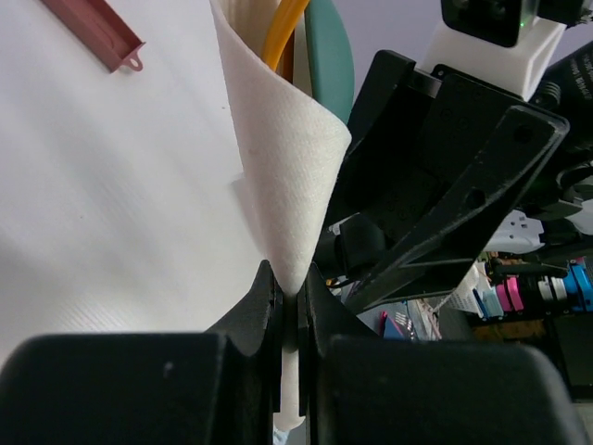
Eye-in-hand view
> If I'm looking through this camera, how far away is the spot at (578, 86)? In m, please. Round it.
0.20 meters.
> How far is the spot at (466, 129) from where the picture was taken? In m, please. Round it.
0.18 meters.
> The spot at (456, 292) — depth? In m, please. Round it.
1.07 meters.
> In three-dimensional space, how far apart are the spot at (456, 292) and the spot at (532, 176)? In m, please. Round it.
1.00 meters.
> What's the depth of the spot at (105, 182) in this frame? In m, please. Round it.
0.34 meters.
